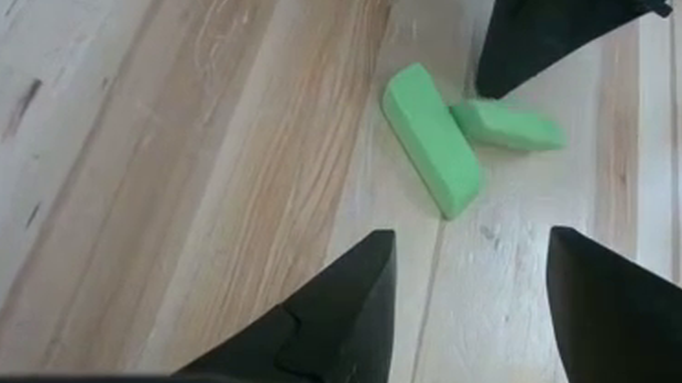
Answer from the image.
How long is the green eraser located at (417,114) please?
0.056 m
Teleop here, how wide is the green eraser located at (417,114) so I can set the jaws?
0.023 m
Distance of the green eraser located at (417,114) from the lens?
0.223 m
